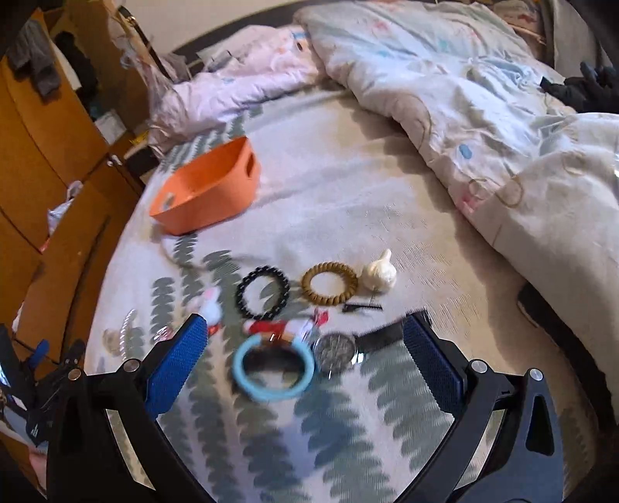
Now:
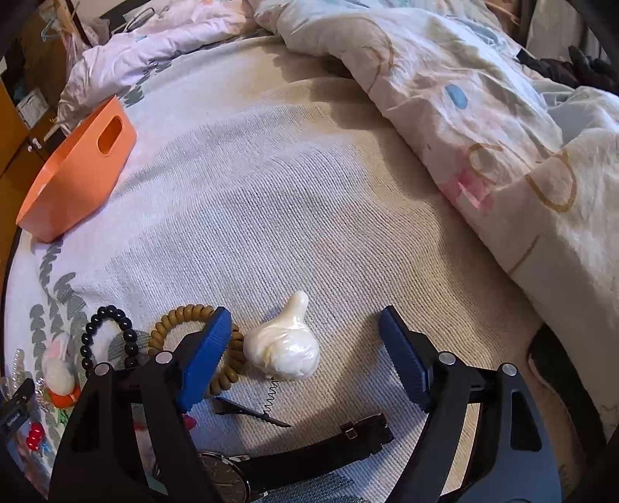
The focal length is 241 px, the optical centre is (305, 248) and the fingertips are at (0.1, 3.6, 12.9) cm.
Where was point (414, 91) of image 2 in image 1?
[443, 149]
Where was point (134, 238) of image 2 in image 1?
[286, 228]
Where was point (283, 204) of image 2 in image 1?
[375, 213]
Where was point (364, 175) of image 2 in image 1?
[416, 199]
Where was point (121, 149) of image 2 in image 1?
[255, 175]
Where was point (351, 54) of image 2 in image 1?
[406, 122]
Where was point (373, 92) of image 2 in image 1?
[421, 150]
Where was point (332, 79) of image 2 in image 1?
[397, 138]
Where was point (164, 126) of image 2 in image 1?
[282, 162]
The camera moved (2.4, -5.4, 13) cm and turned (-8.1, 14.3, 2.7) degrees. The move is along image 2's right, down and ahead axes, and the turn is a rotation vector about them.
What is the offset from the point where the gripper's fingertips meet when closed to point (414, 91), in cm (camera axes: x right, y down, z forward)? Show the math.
Match in image 1: (443, 149)
Lens distortion: too large to triangulate
Depth by eye ≈ 13.5 cm
Right of the camera ≈ 8.0 cm
Down from the camera ≈ -11.5 cm
Offset = (right, down, depth) − fingertips = (8.0, -11.5, 13.5) − (0.1, 3.6, 12.9) = (7.9, -15.1, 0.6) cm
Would closing now pinch that exact spot? no
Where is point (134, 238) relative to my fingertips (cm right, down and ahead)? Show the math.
Match in image 1: (286, 228)
Lens distortion: too large to triangulate
Depth by eye ≈ 13.5 cm
Right of the camera ≈ -11.8 cm
Down from the camera ≈ -0.7 cm
Offset = (right, down, depth) − fingertips = (-11.8, -0.7, 13.5) − (0.1, 3.6, 12.9) = (-11.9, -4.3, 0.6) cm
Would closing now pinch that exact spot? no
